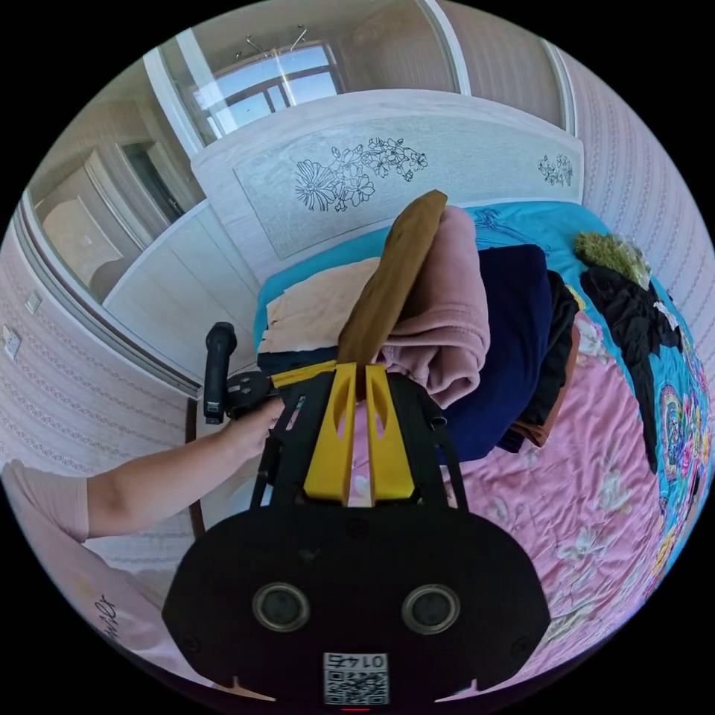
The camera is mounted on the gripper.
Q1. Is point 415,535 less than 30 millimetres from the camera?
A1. No.

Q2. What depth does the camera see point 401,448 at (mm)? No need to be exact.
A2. 71

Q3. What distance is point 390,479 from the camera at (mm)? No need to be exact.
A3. 62

